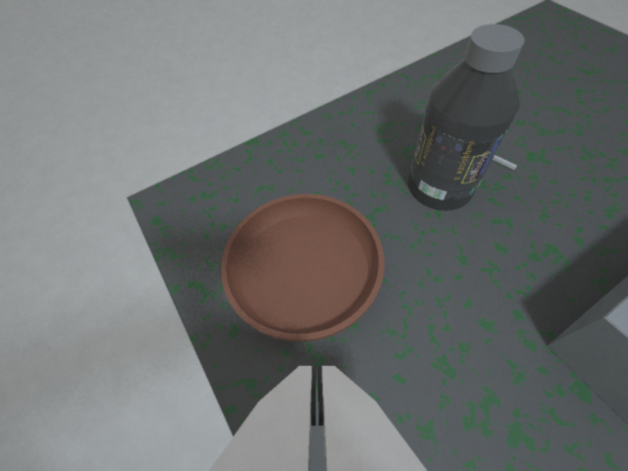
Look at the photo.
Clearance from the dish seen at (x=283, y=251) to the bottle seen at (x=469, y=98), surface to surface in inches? 2.3
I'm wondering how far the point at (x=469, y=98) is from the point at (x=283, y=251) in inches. 6.8
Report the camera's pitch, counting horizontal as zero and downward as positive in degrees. 58
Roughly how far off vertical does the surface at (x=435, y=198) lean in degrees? 1
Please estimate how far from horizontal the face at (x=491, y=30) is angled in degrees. 0
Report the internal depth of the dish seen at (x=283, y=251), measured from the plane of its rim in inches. 0.7
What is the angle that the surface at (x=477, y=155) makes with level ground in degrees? 90
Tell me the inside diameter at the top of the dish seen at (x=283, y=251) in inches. 4.6
